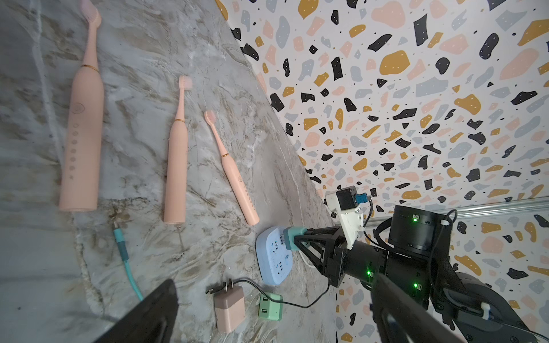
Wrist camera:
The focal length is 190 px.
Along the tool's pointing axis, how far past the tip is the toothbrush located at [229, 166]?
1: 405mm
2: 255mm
2: 255mm
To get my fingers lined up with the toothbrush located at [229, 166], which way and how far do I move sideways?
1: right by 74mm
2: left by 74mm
2: left by 74mm
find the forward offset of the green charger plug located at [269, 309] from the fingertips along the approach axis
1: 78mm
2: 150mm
2: 150mm
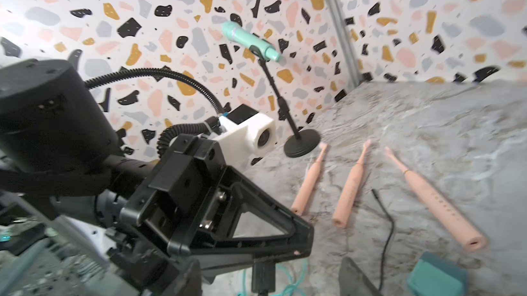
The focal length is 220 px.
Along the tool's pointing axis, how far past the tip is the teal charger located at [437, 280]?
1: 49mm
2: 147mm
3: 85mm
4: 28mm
3: 85mm
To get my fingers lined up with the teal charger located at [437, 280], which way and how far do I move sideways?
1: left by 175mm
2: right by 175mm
2: right by 175mm
